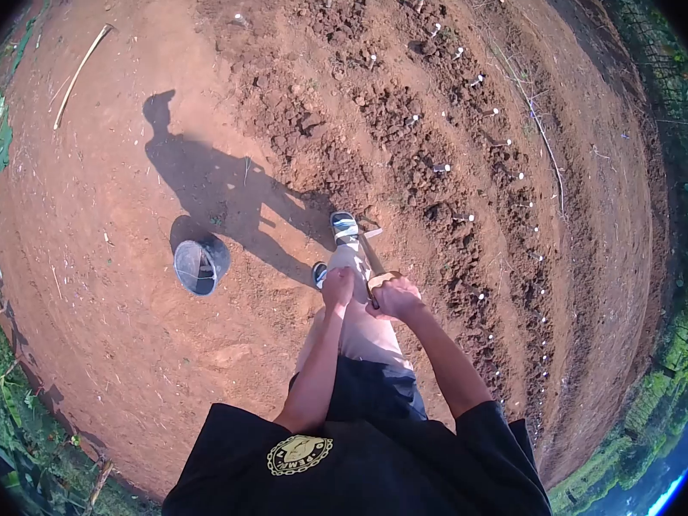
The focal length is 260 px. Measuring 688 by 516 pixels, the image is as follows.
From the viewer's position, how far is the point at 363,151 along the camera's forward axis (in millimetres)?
1184

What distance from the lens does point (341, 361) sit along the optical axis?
0.538 metres

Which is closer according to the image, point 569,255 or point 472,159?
point 472,159

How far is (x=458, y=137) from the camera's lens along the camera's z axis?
1173mm

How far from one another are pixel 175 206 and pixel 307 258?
911mm

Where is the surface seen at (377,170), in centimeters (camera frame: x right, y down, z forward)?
(16.4, -42.2, 122.2)

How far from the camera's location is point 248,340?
1659 millimetres

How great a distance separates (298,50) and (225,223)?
3.256 ft

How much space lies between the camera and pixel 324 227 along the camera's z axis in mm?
1295

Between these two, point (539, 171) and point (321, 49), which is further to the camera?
point (539, 171)

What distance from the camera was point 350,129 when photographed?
3.801ft

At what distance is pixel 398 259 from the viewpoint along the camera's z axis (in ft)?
4.431

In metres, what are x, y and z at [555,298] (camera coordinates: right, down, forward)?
(1.633, 0.306, 1.528)

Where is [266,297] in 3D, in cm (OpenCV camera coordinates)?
(-43.4, 22.5, 143.5)

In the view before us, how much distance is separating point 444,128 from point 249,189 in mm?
1022

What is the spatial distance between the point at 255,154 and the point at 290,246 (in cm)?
50.0

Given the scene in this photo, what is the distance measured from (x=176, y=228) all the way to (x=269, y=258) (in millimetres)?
709

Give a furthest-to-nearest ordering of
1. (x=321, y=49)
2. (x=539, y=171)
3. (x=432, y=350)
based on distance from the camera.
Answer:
(x=539, y=171), (x=321, y=49), (x=432, y=350)

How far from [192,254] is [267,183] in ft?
2.152

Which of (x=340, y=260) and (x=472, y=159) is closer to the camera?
(x=340, y=260)

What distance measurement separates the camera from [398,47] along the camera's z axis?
1.025m

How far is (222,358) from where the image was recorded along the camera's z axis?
161.3cm

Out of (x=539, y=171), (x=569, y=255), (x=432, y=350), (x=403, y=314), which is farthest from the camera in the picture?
(x=569, y=255)
